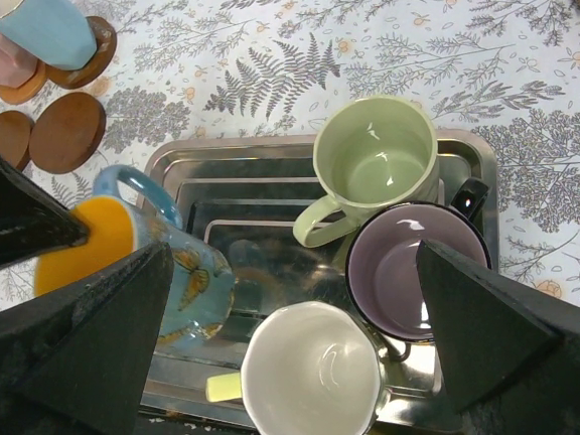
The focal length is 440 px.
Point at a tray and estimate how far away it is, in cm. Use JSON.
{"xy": [240, 182], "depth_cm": 43.9}
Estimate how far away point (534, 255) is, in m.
0.333
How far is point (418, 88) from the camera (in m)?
0.412
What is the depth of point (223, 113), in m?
0.477
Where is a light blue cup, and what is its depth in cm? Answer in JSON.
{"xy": [35, 17], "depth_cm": 47.5}
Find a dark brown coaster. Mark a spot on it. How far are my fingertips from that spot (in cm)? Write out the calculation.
Where the fingertips would meet: pixel (294, 252), depth ≈ 14.9 cm
Dark brown coaster: pixel (67, 132), depth ≈ 53.1 cm
Ahead = object depth − fingertip depth = 53.1 − 14.9 = 38.2 cm
Right of the fingertips ≈ -27.9 cm
Down from the fingertips ≈ -9.9 cm
Distance = √(ahead² + right² + down²) = √(38.2² + (-27.9)² + (-9.9)²) = 48.3 cm
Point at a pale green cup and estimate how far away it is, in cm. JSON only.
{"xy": [376, 165], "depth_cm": 38.8}
